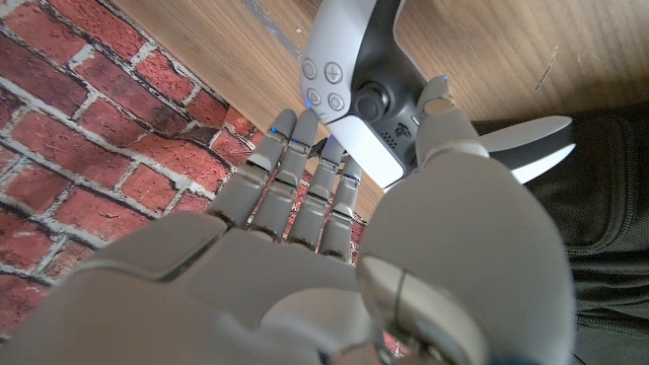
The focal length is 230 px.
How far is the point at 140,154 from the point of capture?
1.348 ft

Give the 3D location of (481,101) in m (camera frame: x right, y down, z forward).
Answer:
(0.162, -0.087, 0.239)

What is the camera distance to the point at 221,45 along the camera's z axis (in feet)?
1.182

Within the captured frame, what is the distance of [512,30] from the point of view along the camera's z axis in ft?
0.603

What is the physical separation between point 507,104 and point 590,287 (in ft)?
0.533

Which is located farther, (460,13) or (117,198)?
(117,198)

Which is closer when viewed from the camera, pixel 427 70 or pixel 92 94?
pixel 427 70

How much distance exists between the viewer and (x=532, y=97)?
21.4 centimetres

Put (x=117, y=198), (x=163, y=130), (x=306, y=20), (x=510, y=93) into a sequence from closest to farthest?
(x=510, y=93) → (x=306, y=20) → (x=117, y=198) → (x=163, y=130)

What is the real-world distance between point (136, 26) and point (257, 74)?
278mm

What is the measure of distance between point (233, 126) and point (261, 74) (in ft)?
0.506

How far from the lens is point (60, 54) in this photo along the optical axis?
382mm

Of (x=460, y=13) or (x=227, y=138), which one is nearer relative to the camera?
(x=460, y=13)

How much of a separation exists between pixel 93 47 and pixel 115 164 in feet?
0.656

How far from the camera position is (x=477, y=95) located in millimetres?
236

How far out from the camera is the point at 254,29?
1.007ft

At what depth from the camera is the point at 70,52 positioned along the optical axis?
38.9cm

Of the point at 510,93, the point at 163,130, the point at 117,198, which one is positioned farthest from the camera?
the point at 163,130

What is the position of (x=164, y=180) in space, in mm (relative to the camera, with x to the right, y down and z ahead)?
(-295, -16, 406)

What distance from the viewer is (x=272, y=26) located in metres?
0.289

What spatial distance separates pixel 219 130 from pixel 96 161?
209mm

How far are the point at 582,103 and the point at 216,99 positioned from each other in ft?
1.915

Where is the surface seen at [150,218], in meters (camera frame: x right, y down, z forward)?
(-0.306, 0.045, 0.387)
